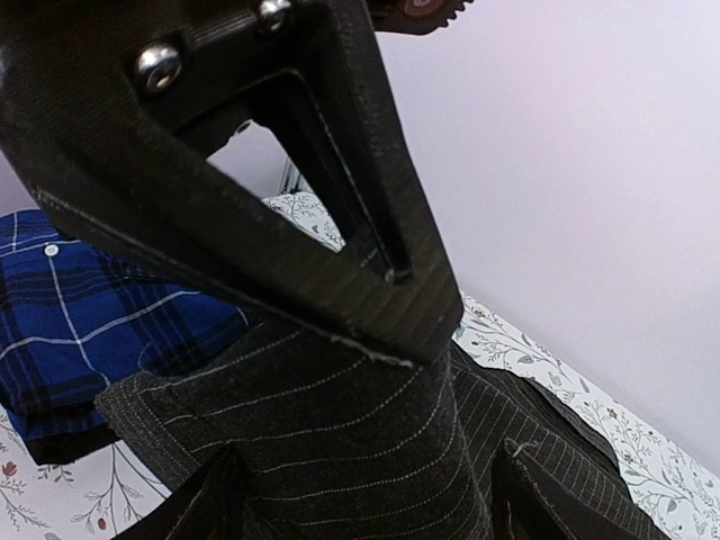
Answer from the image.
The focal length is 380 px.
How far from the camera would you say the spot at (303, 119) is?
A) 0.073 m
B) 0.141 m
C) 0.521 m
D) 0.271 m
A)
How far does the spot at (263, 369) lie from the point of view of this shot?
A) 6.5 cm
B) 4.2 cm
A)
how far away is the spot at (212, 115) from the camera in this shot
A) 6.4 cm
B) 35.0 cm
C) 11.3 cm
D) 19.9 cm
A)
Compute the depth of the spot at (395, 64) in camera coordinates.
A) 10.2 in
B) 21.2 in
B)
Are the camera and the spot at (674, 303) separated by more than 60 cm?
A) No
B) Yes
A)
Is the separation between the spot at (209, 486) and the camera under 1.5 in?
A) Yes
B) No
B)
